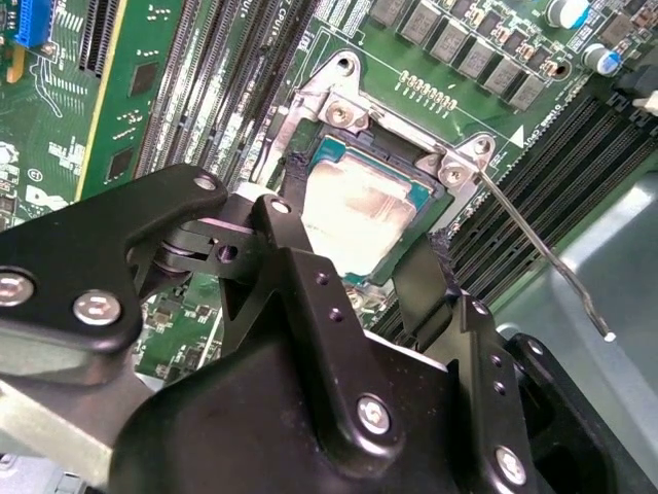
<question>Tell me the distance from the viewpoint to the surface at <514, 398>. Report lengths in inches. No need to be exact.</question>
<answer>3in.</answer>
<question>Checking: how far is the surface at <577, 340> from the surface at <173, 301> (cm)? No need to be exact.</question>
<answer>17cm.</answer>
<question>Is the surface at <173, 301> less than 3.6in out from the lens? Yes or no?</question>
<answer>No.</answer>
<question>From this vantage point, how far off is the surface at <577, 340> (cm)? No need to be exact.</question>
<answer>15cm.</answer>
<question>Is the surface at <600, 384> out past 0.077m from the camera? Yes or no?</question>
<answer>Yes.</answer>
